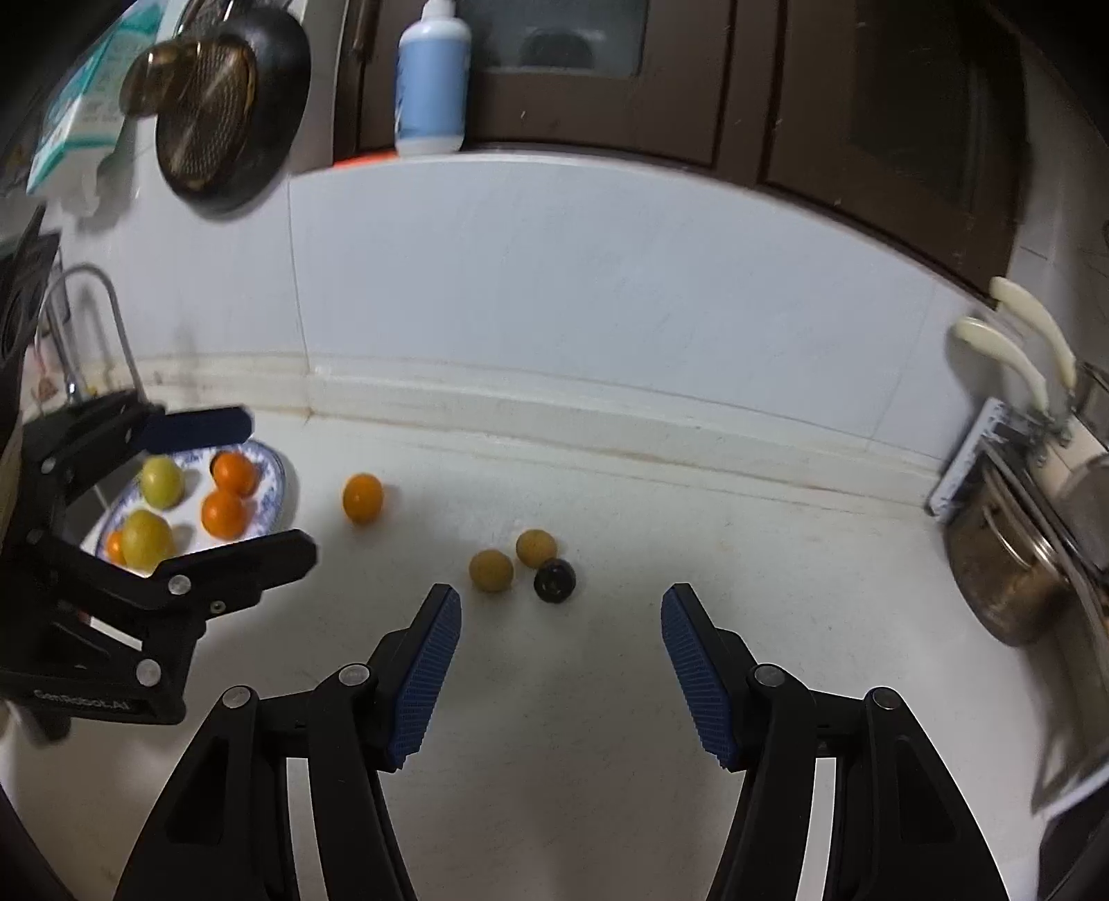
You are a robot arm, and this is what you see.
Q: Tap the orange fruit near <221, 511> on its side farthest from the small dull-yellow rough-skinned fruit near <491, 570>. Does it scoot right or left as the camera sees it?
Options: right | left
A: right
Q: Drawing a vertical divider line midway between the orange fruit near <221, 511> and the small dull-yellow rough-skinned fruit near <491, 570>, which side of it is the orange fruit near <221, 511> on, right or left?
Options: right | left
A: left
Q: If the blue-patterned white plate near <194, 483> were nudged away from the picture's centre line, which way would it travel, left or right?
Options: right | left
A: left
